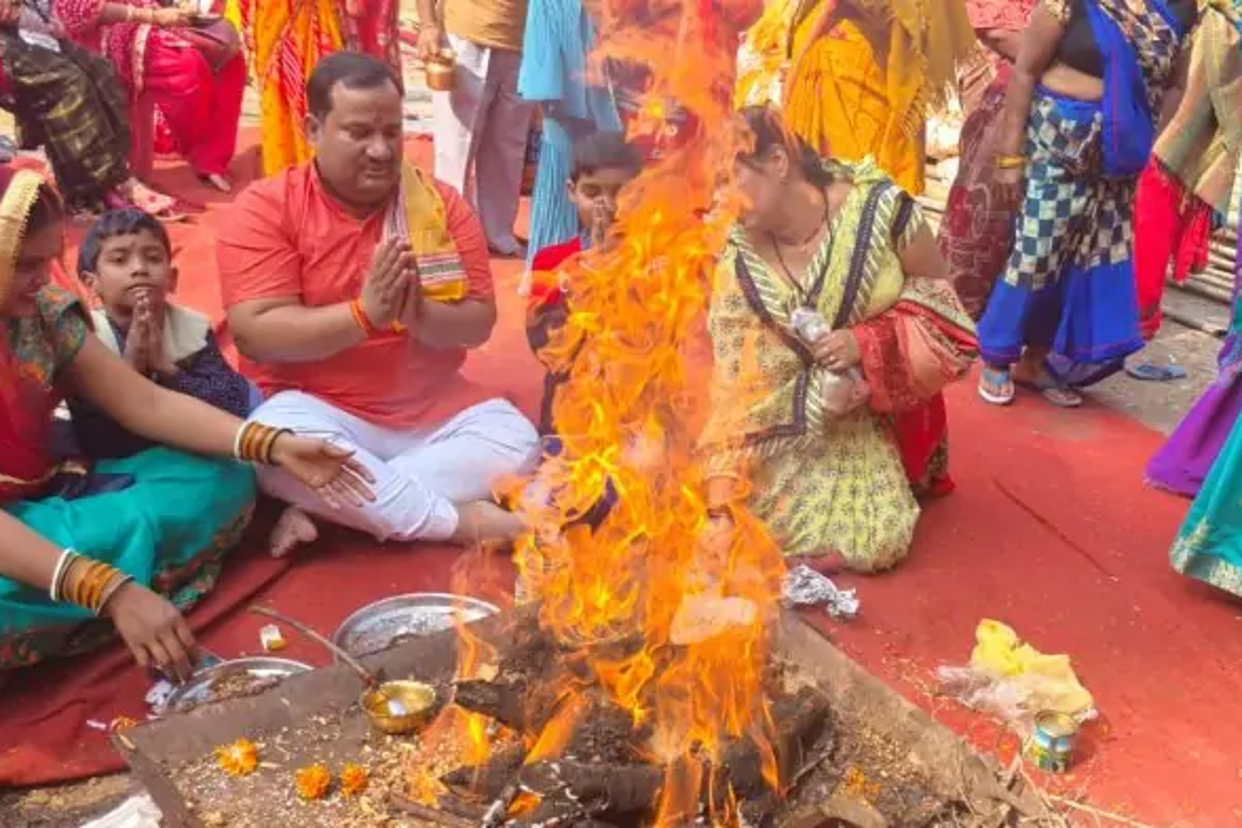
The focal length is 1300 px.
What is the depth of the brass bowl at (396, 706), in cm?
317.0
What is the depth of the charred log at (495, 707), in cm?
303.3
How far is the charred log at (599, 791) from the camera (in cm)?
277.9
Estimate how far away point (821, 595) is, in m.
4.086
